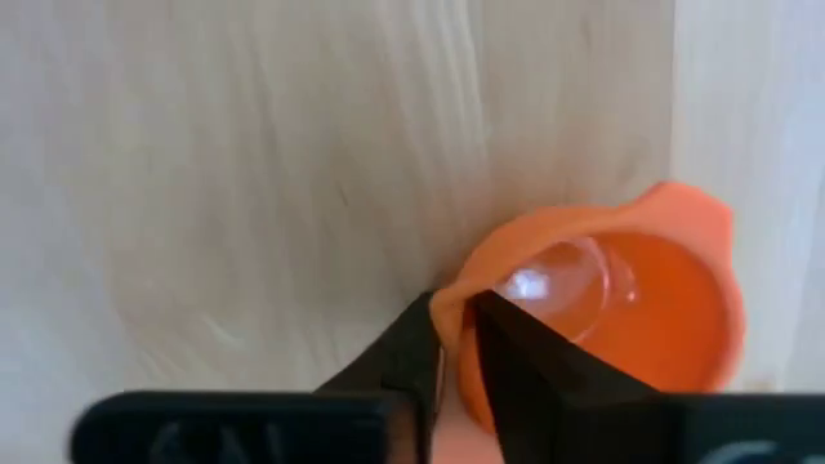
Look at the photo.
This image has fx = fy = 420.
Input: Where is the orange cup @ (x=603, y=309) relative to my fingertips, in my own frame? Answer in centimetres. Tell me briefly.
Output: Move 4.0 centimeters to the right, 0.1 centimeters down and 0.0 centimeters forward.
